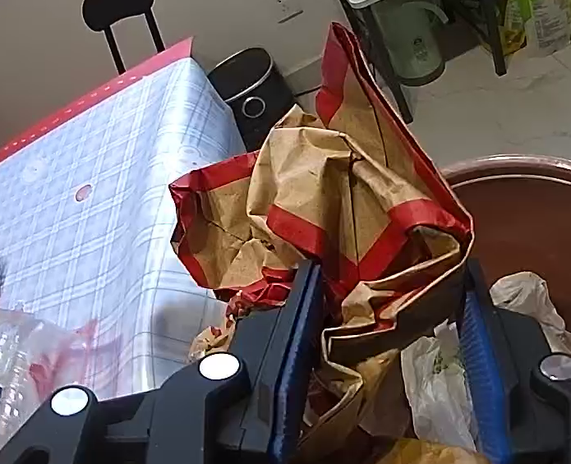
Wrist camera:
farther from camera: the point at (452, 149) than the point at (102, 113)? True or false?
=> True.
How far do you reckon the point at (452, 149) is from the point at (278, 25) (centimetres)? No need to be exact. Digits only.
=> 69
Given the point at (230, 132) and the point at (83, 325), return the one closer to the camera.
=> point at (83, 325)
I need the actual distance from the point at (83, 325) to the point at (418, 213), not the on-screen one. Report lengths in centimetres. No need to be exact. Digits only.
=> 39
